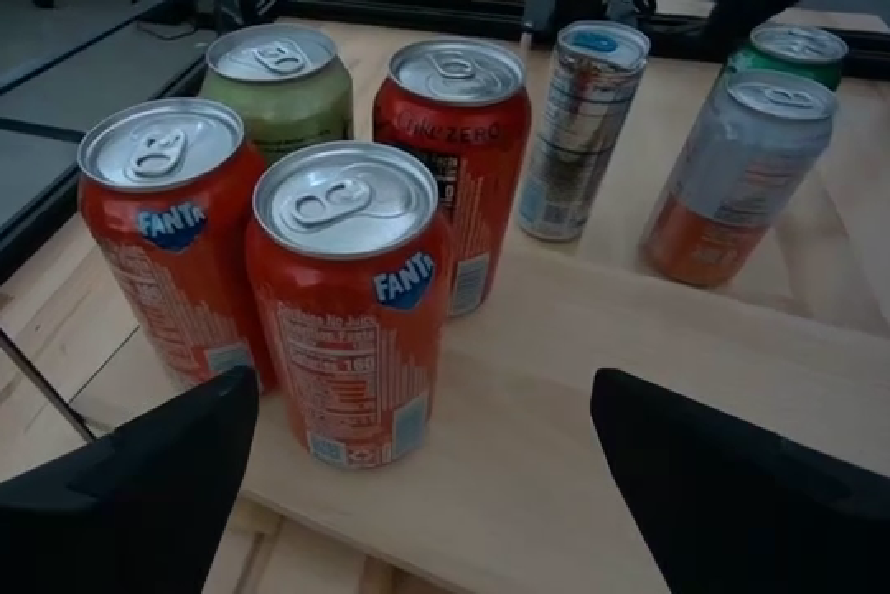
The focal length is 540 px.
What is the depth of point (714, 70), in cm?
57.0
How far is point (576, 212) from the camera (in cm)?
37.0
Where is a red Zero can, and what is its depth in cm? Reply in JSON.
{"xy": [454, 157], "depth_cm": 20.7}
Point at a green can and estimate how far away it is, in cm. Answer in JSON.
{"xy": [277, 81], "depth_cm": 20.9}
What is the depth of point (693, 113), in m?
0.510
